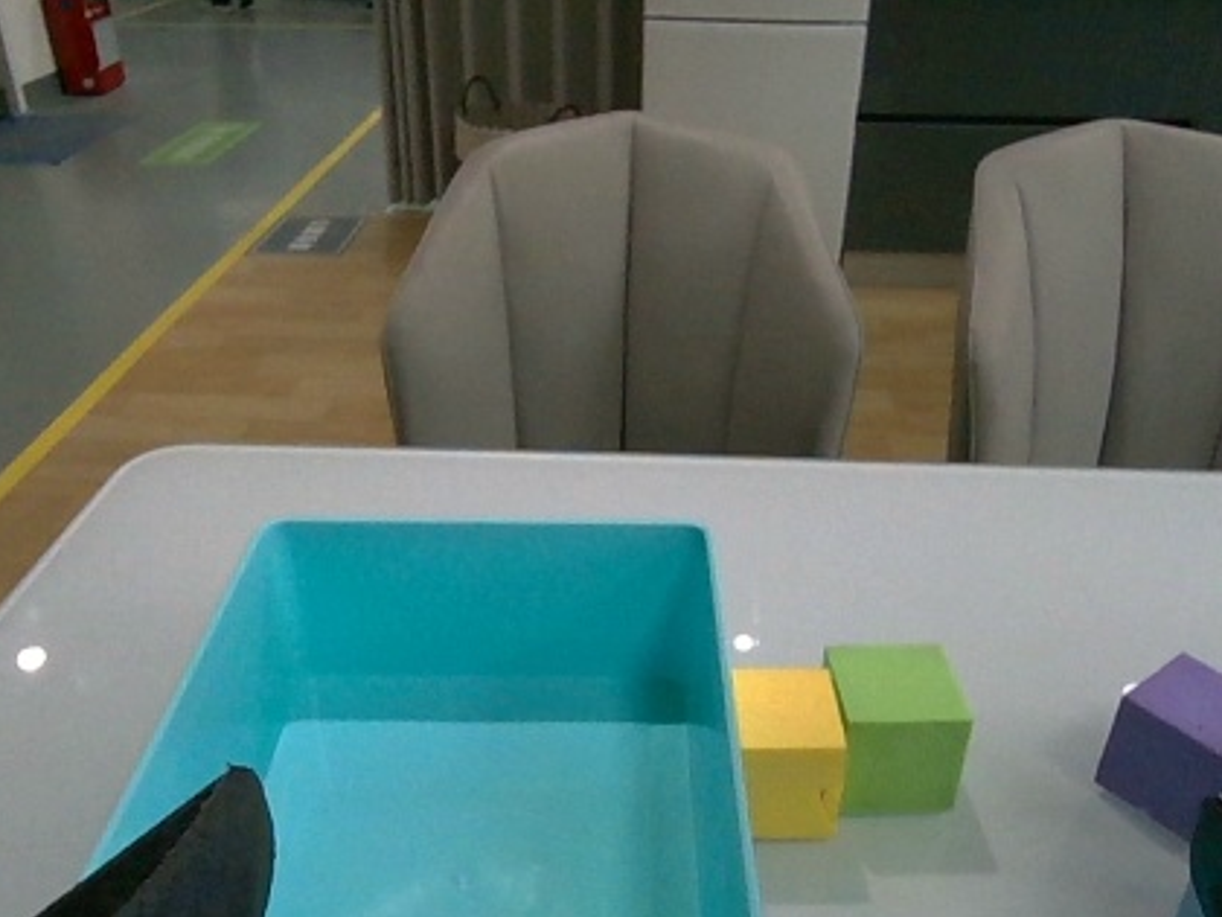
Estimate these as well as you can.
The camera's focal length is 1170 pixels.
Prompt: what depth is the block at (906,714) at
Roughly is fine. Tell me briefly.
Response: From the lens, the block at (906,714) is about 21 in away.

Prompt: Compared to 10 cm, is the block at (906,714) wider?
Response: no

